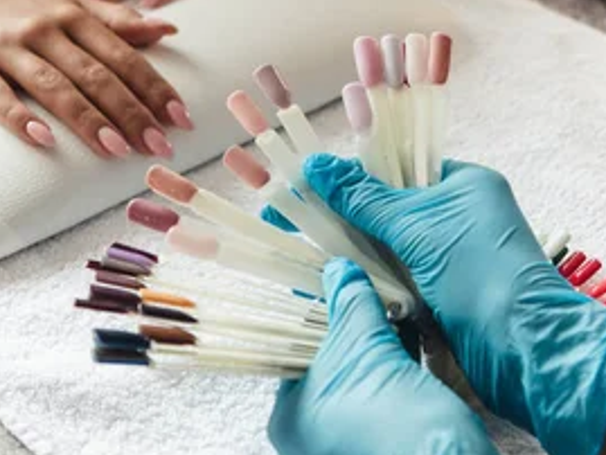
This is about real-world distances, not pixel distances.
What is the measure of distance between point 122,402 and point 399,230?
163 mm

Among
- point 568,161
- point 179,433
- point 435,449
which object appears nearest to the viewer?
point 435,449

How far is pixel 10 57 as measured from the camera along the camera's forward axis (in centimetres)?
77

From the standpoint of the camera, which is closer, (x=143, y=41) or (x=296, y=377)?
(x=296, y=377)

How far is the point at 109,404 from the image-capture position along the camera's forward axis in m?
0.62

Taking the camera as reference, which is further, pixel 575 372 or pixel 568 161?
pixel 568 161

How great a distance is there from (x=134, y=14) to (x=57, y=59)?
0.23ft

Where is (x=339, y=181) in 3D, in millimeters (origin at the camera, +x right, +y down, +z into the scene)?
(19, -24, 638)

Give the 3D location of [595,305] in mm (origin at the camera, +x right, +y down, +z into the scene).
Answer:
(138, 36, 593)

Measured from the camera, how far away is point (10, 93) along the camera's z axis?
749 mm

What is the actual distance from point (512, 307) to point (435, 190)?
0.08 m

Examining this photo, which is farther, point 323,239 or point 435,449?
point 323,239

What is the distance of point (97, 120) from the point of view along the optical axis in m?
0.74

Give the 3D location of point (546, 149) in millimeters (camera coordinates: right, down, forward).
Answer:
(157, -51, 804)

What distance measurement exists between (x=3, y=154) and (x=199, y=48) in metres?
0.16

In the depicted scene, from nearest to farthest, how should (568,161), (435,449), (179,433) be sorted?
(435,449)
(179,433)
(568,161)

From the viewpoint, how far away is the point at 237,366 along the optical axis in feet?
1.90

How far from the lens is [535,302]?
58 centimetres

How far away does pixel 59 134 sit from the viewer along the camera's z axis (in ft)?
2.42

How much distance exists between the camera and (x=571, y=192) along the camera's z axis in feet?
2.53

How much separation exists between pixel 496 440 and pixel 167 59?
34cm

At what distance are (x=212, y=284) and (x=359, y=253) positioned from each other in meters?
0.09

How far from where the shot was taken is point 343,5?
34.0 inches
